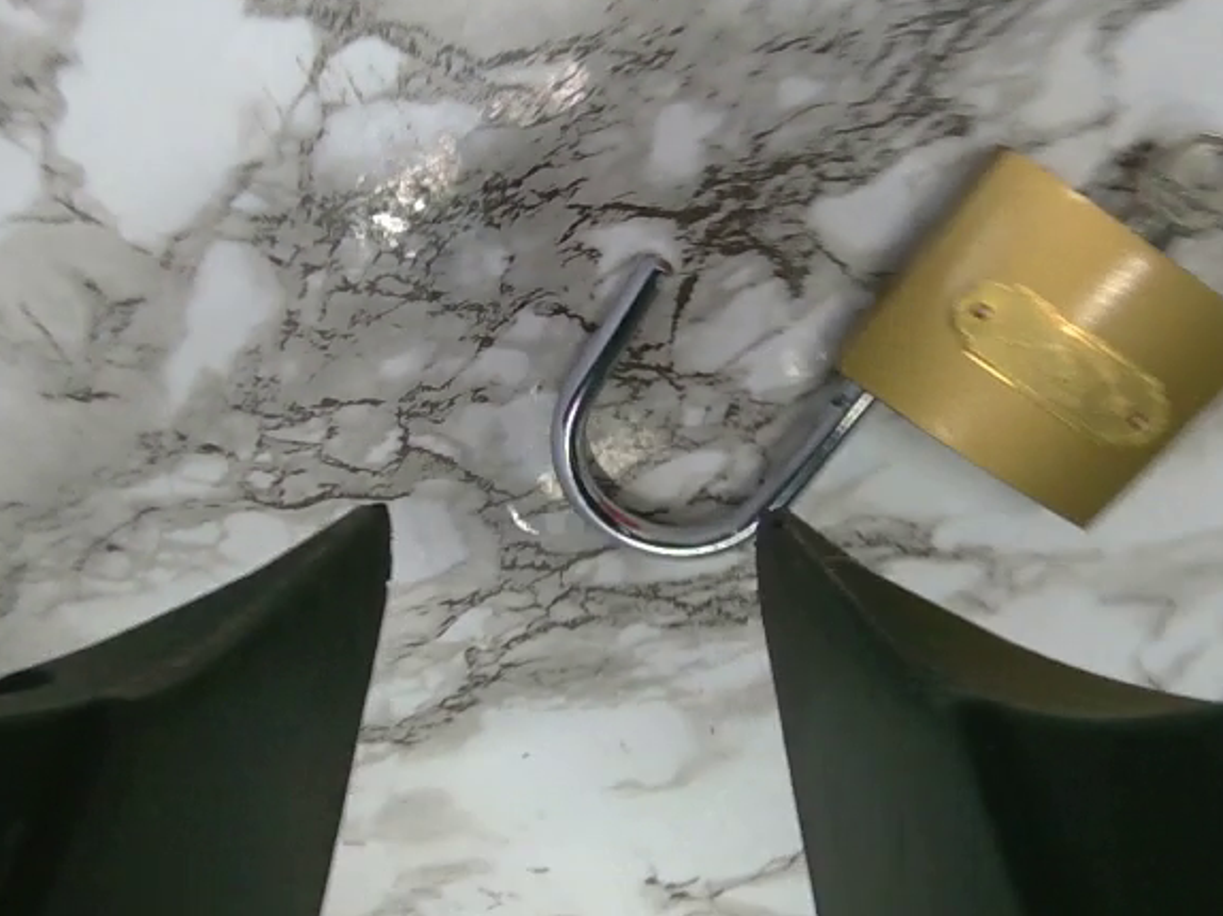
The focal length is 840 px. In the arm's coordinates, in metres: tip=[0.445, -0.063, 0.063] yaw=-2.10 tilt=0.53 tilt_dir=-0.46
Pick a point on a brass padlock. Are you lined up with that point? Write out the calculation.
Brass padlock: at (1036, 337)
Spot straight below the gripper: (586, 448)
Offset right in the image ≈ 0.085 m
Offset up in the image ≈ 0.030 m
Image right, in the arm's axes = (cos(yaw), sin(yaw)) = (cos(-2.10), sin(-2.10)) = (-0.505, -0.863)
Image up, in the arm's axes = (-sin(yaw), cos(yaw)) = (0.863, -0.505)
Move = offset right × image right + offset up × image up = 0.085 × (-0.505, -0.863) + 0.030 × (0.863, -0.505) = (-0.017, -0.089) m
Target = tip + move = (0.445, -0.063) + (-0.017, -0.089) = (0.428, -0.152) m
Distance to move = √((-0.017)² + (-0.089)²) = 0.091 m
Lined up (within 0.02 m)? 0.091 ≥ 0.02, so no
